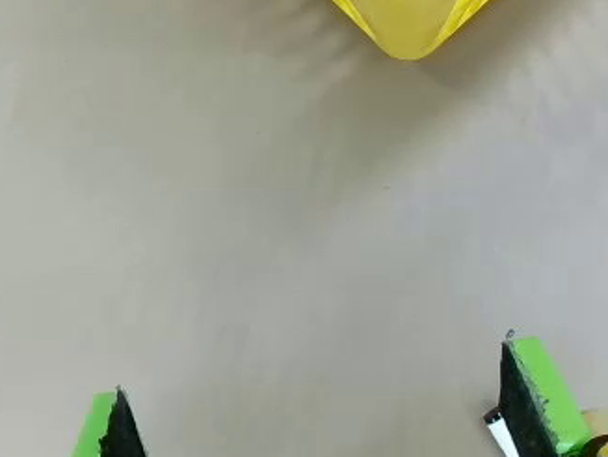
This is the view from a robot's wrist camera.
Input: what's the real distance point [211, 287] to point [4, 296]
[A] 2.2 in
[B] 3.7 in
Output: [B] 3.7 in
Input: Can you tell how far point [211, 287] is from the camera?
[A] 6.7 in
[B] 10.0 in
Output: [B] 10.0 in
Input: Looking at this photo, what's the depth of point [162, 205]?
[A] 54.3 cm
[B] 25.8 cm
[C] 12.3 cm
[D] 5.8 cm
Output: [B] 25.8 cm
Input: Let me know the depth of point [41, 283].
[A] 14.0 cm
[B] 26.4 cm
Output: [B] 26.4 cm
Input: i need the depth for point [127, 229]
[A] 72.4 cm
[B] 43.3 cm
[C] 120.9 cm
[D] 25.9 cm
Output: [D] 25.9 cm
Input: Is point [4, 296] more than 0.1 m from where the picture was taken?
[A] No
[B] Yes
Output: [B] Yes
